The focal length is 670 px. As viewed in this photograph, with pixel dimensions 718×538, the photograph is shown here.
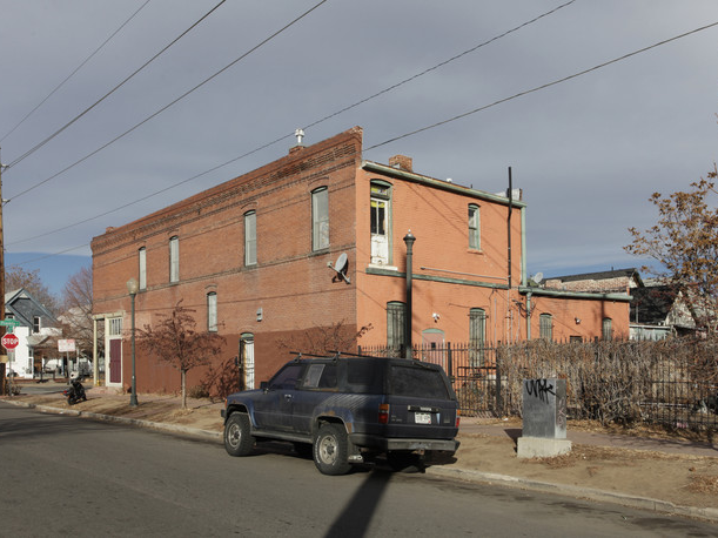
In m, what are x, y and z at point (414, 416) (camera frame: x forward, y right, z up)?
(10.72, 0.88, -2.35)

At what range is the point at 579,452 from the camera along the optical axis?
1142cm

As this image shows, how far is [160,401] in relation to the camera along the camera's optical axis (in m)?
25.9

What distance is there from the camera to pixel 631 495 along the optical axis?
8.96 metres

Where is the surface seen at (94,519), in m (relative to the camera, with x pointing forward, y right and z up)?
(7.47, -2.94, -2.79)

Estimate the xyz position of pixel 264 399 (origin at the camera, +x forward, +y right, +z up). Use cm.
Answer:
(1247, -174, -243)

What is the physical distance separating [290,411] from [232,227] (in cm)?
1533

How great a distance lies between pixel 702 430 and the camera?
13.1 m

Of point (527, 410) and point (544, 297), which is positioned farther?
point (544, 297)

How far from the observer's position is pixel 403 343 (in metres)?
21.4

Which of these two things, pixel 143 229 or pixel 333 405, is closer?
pixel 333 405

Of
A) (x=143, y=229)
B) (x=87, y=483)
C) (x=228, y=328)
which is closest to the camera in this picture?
(x=87, y=483)

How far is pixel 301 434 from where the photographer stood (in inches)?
459

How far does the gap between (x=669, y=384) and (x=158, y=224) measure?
24.2 meters

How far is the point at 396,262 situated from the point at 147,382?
1639 centimetres

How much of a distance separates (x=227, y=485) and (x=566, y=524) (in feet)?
15.4

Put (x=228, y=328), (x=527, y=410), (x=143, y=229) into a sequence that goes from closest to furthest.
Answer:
(x=527, y=410)
(x=228, y=328)
(x=143, y=229)

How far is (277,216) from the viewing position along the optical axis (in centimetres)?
2372

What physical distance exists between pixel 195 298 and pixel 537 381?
19516 mm

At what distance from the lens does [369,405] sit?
1046cm

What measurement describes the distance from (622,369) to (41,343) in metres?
59.2

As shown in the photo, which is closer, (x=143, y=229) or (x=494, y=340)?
(x=494, y=340)

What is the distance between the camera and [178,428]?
60.3 ft
